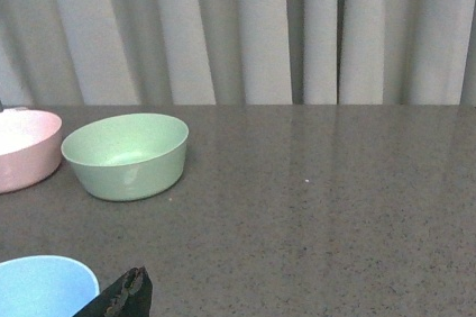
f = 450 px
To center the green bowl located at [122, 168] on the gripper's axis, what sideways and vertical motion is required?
To center the green bowl located at [122, 168] on the tool axis, the gripper moves 14.5 centimeters to the left and 11.5 centimeters down.
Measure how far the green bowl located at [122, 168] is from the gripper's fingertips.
The gap from the gripper tips to the green bowl located at [122, 168] is around 31.7 centimeters.
